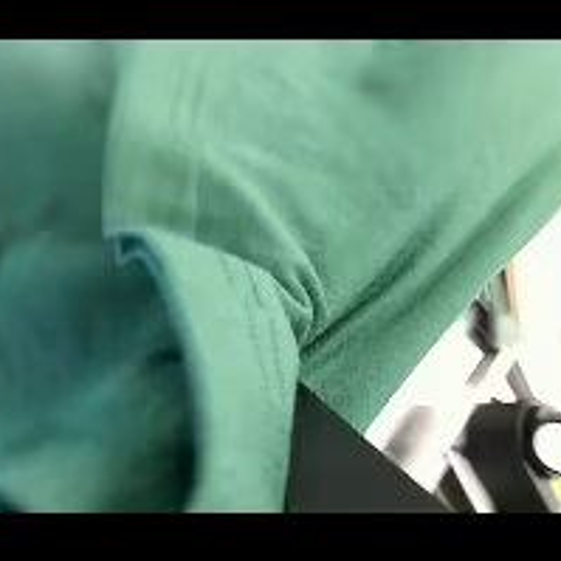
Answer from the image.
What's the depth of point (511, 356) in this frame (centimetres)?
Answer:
90.1 cm from the camera.
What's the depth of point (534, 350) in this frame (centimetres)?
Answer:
93.2 cm from the camera.
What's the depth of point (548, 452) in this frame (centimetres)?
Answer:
74.4 cm from the camera.
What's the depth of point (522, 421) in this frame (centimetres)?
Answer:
76.6 cm from the camera.
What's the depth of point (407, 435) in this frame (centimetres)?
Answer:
75.5 cm from the camera.
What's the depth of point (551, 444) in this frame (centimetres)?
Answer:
74.5 cm from the camera.
